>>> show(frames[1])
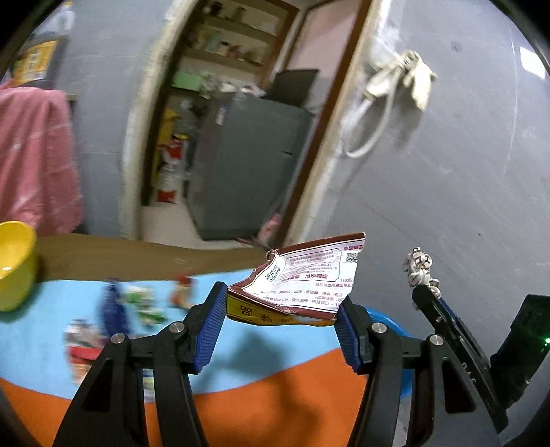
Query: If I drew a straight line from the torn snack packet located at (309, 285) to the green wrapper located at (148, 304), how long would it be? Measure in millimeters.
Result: approximately 170 millimetres
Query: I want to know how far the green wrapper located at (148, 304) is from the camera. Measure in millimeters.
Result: approximately 177 millimetres
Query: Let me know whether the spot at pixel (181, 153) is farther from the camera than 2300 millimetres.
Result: no
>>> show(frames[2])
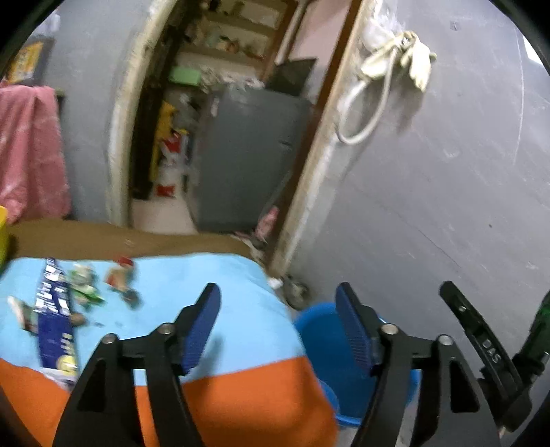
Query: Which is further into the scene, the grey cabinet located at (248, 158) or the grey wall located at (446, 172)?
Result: the grey cabinet
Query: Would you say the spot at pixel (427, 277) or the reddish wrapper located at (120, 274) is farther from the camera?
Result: the spot at pixel (427, 277)
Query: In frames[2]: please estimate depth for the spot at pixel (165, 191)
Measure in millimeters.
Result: approximately 1373 millimetres
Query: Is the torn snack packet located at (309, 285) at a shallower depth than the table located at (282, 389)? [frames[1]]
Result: yes
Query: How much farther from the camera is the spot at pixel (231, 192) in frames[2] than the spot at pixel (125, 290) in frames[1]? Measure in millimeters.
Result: 905 millimetres
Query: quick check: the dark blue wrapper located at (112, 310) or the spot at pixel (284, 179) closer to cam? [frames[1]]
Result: the dark blue wrapper located at (112, 310)
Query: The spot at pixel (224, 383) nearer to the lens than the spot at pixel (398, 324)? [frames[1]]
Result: yes
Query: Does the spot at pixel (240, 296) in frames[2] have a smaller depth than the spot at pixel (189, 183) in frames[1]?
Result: yes
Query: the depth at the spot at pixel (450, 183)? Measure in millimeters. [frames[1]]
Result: approximately 481 millimetres
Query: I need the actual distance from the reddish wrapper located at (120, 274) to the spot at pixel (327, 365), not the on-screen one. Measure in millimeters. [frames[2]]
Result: approximately 500 millimetres
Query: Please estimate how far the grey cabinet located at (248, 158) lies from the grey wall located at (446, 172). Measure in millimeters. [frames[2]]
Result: approximately 889 millimetres
